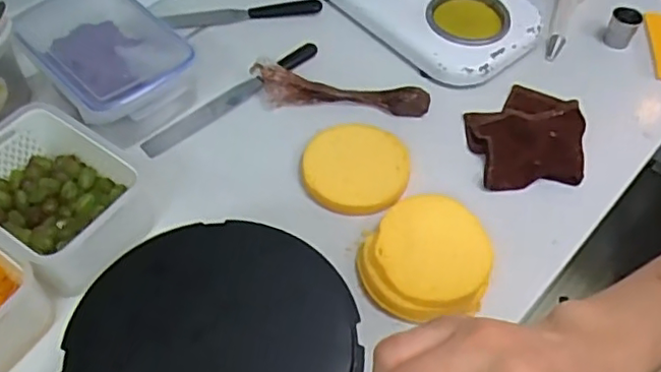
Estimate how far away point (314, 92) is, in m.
0.89
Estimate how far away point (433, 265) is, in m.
0.73
